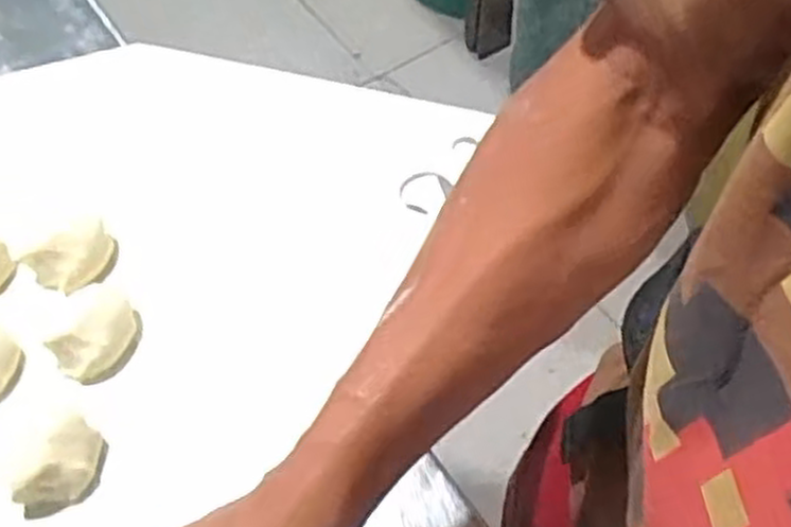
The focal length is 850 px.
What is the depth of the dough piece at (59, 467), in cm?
43.6
